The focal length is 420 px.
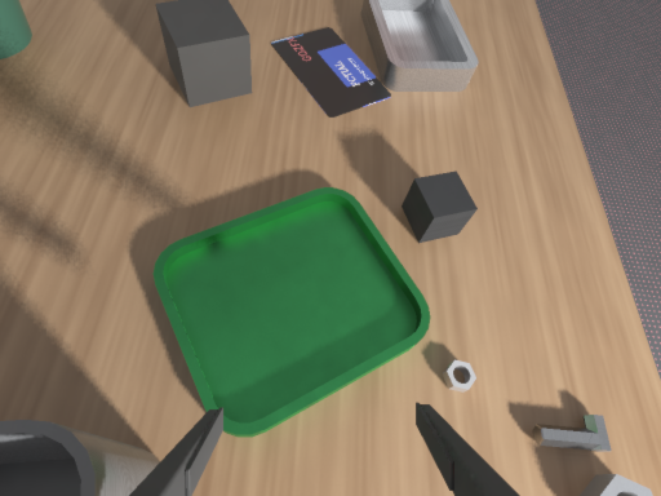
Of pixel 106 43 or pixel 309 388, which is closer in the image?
pixel 309 388

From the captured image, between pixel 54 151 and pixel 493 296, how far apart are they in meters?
0.264

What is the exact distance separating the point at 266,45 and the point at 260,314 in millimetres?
212

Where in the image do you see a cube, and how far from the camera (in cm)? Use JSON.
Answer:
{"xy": [438, 206], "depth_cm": 22.4}

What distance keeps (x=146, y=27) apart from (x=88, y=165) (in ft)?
0.429

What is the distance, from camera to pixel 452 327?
0.220 meters

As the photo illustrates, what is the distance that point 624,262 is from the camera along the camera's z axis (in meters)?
1.062

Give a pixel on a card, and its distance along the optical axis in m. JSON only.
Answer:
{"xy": [331, 71], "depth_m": 0.306}

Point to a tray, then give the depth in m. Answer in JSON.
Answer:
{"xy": [287, 306], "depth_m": 0.210}

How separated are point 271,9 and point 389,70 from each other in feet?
0.384

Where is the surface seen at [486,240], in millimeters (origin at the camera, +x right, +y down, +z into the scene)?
(93, -4, 250)

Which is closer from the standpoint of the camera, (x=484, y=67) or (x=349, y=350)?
(x=349, y=350)

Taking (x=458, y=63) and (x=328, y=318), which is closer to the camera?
(x=328, y=318)

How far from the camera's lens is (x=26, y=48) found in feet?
0.915

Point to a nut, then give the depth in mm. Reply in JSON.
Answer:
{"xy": [466, 373], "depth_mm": 205}

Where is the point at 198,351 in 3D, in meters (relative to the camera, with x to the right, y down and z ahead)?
(-0.061, 0.048, 0.194)

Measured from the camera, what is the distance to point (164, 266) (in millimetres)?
205

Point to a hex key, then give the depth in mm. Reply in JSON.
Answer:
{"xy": [575, 435], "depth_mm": 193}

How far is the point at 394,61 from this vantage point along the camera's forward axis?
11.46 inches

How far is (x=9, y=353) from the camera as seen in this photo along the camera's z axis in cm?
18.6

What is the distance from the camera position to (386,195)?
25.7cm

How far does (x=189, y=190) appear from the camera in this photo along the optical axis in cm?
24.1
